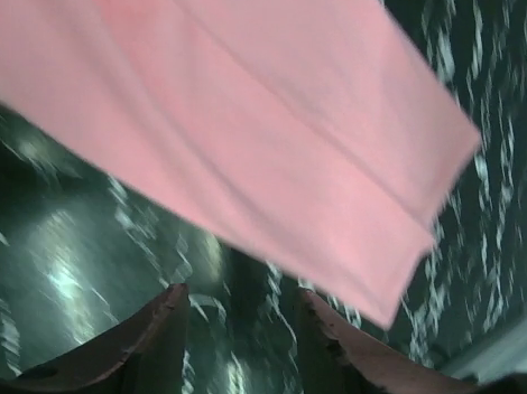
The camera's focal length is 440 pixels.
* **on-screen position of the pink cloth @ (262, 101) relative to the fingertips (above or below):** Above
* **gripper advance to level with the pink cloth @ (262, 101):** 177mm
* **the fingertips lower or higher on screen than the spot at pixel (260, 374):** Higher
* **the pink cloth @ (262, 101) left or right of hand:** Right
